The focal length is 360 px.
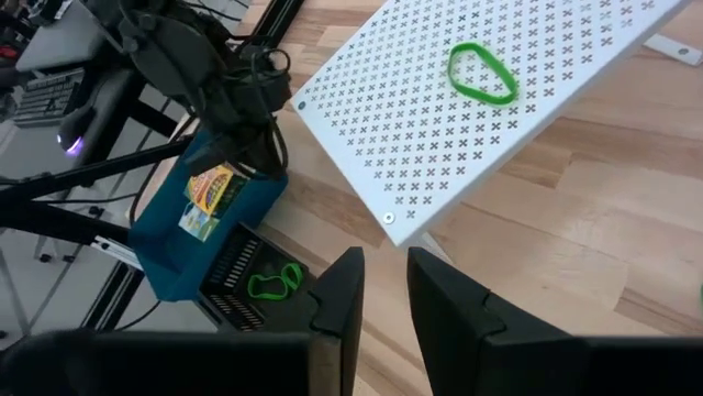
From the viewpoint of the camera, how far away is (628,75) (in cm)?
35.6

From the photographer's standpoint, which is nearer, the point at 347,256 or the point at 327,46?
the point at 347,256

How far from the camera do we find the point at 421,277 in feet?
0.29

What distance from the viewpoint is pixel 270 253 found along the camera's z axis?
49.8cm

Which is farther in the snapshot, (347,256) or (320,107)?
(320,107)

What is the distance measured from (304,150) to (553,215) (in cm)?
35.0

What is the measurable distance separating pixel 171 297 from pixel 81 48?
0.75 meters

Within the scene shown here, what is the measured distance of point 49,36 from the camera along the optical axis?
1062mm

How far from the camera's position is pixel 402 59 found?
0.32 meters

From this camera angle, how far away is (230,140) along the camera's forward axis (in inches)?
15.57

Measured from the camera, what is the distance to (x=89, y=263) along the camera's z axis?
240.6cm

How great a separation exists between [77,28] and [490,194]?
1133 millimetres

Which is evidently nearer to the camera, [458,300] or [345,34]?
[458,300]

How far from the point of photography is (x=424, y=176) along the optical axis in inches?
10.58

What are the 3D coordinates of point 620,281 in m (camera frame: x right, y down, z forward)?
(0.227, 0.068, 0.301)

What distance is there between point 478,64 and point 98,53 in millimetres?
928

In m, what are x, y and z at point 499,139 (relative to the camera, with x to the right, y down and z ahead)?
(0.103, -0.043, 0.250)

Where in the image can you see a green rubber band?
(274, 282)
